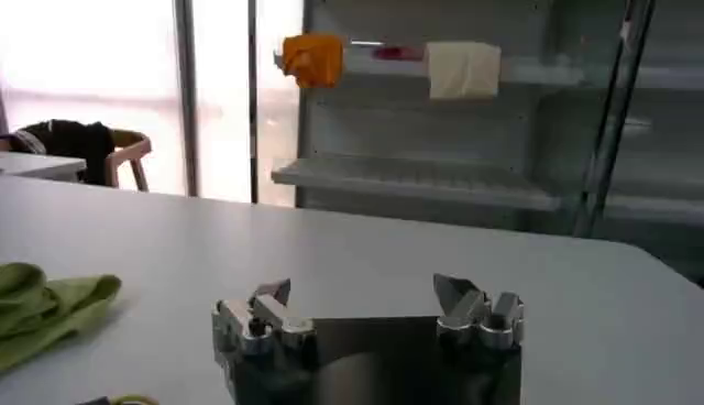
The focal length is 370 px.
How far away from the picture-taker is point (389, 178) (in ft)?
3.917

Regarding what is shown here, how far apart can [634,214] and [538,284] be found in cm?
87.2

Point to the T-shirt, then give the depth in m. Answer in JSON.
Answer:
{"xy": [48, 310], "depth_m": 0.303}

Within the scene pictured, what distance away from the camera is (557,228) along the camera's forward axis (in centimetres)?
114.6

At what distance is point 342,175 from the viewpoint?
47.64 inches

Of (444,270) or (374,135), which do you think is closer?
(444,270)

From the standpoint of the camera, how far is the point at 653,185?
4.398 ft

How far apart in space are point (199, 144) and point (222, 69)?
1.327ft

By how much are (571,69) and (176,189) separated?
6.283 feet

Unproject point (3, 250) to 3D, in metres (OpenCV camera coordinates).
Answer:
(-0.411, 0.047, 0.421)

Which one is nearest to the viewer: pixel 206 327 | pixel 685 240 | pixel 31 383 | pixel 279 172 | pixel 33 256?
pixel 31 383

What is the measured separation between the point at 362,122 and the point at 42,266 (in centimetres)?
121.8

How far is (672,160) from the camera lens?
4.345 feet

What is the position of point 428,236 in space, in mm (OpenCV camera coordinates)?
(109, 40, 550)

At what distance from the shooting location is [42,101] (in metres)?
2.041

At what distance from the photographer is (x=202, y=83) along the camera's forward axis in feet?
5.948

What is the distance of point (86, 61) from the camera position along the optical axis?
192.6 cm

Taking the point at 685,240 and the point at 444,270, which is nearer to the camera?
the point at 444,270
